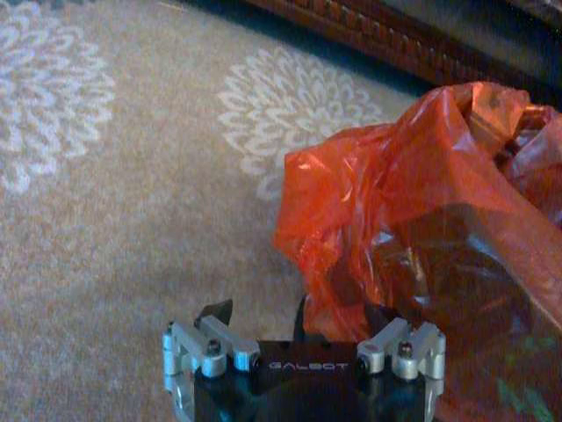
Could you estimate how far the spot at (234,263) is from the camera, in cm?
about 38.9 centimeters
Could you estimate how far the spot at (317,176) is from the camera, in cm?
about 23.0 centimeters
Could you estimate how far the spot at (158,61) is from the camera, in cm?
about 51.9 centimeters
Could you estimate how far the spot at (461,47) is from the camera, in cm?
about 69.2 centimeters
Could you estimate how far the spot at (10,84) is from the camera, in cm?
about 40.1 centimeters
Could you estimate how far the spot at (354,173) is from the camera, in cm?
about 23.0 centimeters
